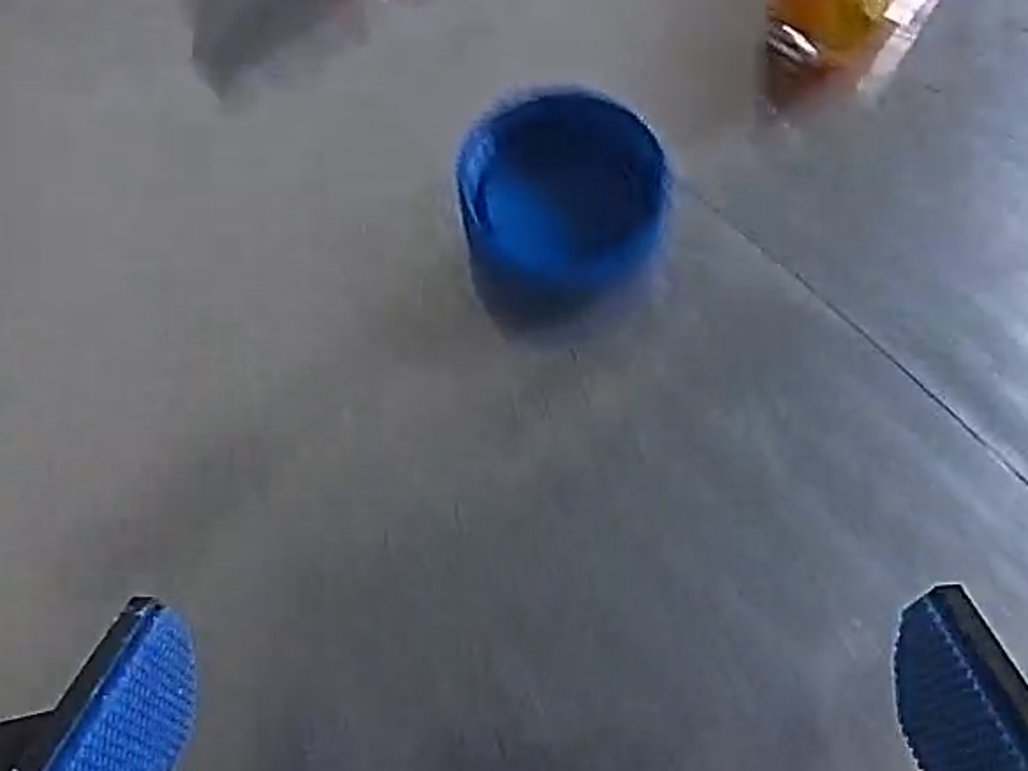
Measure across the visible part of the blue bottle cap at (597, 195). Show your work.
True span ≈ 3.3 cm
Opposite edges: (462, 226), (673, 179)
Apparent span = sqrt((673 - 462)^2 + (226 - 179)^2) = 216 px
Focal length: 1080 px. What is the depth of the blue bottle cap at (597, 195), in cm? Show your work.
Distance from the camera = focal length * true span / apparent span = 1080 * 3.3 / 216 = 16.5 cm
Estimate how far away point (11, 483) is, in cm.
15.7
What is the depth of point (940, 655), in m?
0.103
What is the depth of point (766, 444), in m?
0.158
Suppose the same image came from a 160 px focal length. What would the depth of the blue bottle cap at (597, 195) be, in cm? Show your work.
Distance from the camera = focal length * true span / apparent span = 160 * 3.3 / 216 = 2.4 cm
